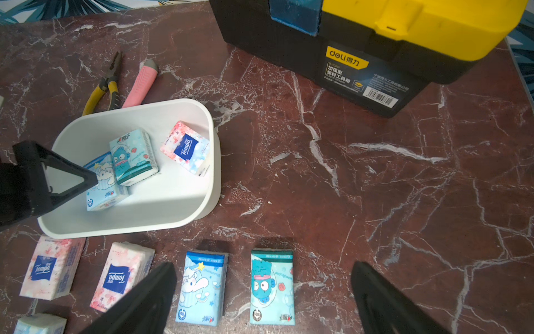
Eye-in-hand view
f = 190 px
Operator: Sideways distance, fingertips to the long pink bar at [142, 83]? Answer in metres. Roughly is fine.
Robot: 0.23 to the left
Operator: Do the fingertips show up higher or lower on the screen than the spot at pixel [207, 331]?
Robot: Higher
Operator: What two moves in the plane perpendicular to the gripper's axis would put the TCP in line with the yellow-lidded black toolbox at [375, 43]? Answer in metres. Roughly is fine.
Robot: 0.11 to the right; 0.11 up
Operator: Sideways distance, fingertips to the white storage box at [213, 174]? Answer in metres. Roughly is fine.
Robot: 0.06 to the left
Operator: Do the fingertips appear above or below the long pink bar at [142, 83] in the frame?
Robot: Below
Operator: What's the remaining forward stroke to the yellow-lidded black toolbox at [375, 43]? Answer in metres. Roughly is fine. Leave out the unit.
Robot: 0.16
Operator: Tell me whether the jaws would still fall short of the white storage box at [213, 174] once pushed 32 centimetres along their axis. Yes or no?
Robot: No
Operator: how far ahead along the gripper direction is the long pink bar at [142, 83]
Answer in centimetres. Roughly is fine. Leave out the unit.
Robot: 31
